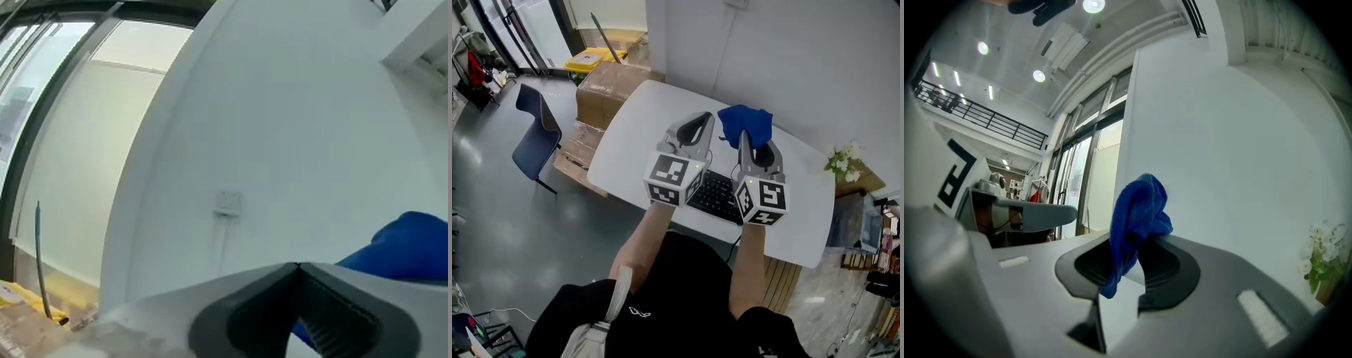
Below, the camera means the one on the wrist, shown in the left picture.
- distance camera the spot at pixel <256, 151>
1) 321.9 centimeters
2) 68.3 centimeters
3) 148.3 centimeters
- 2) 68.3 centimeters
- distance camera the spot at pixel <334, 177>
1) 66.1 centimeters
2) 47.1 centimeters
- 1) 66.1 centimeters
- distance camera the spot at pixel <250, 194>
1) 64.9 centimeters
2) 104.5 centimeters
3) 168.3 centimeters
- 1) 64.9 centimeters
